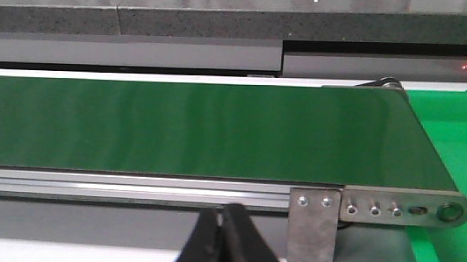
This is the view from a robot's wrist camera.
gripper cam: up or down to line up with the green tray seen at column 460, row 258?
Down
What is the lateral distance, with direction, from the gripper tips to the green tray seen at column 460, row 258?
6.8 inches to the right
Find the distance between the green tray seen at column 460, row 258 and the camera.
12.4 inches
